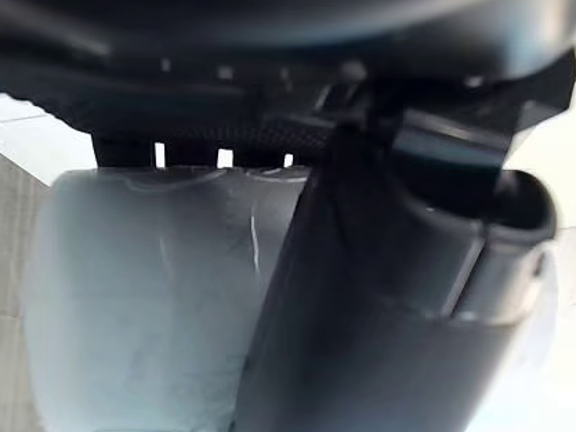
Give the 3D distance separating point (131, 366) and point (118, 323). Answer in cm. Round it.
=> 1 cm
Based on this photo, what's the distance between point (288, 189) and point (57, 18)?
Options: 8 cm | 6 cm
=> 6 cm
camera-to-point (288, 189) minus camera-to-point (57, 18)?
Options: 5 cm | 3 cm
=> 5 cm
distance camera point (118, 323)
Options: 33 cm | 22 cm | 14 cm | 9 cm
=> 9 cm
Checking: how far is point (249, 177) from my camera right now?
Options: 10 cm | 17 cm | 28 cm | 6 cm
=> 10 cm
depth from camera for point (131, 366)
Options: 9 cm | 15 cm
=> 9 cm
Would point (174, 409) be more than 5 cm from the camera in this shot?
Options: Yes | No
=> Yes
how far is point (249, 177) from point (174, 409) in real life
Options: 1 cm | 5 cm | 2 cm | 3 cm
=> 5 cm
